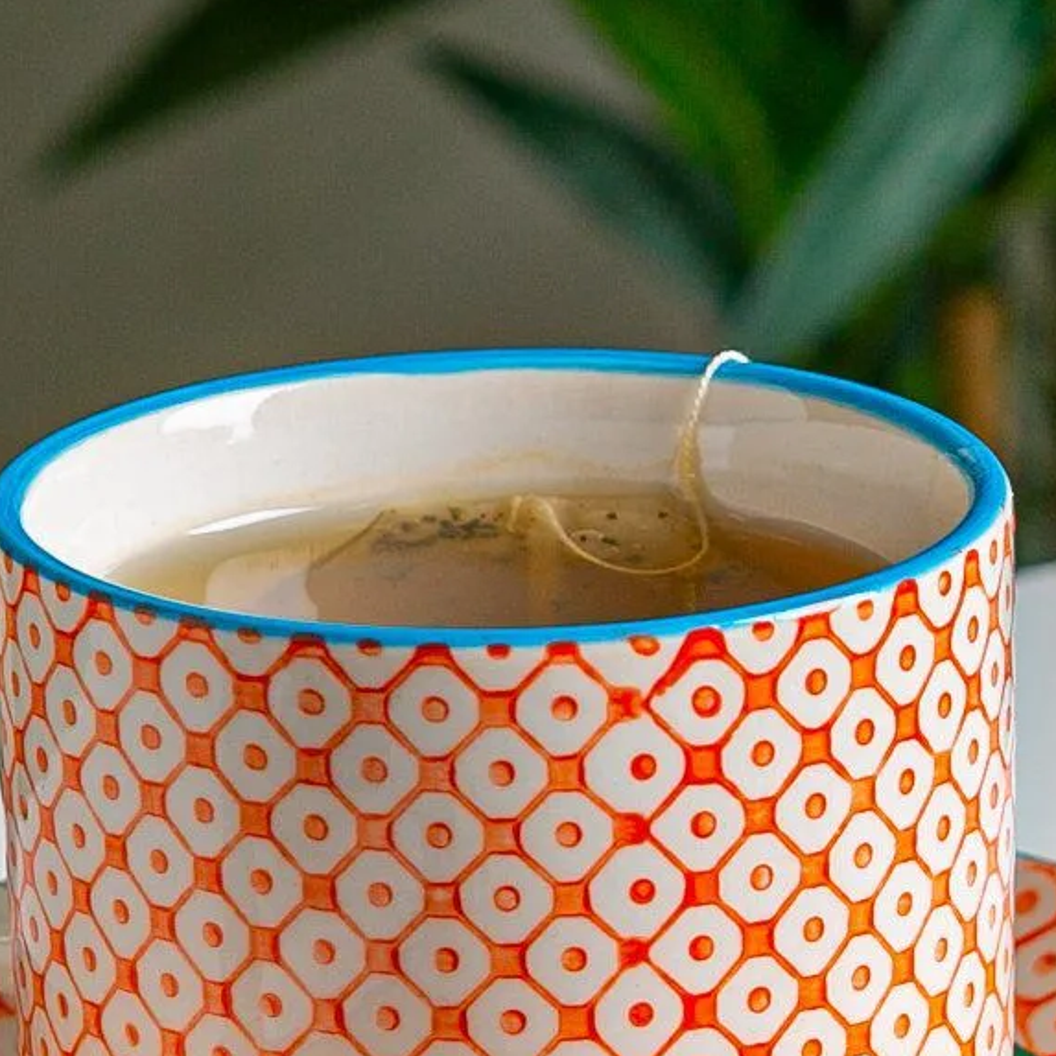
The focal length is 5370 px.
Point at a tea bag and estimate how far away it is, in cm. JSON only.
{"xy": [542, 537], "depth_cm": 47.5}
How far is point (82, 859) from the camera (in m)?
0.449
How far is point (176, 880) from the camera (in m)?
0.443
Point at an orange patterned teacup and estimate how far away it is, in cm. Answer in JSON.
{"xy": [463, 854], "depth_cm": 43.5}
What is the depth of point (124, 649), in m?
0.439
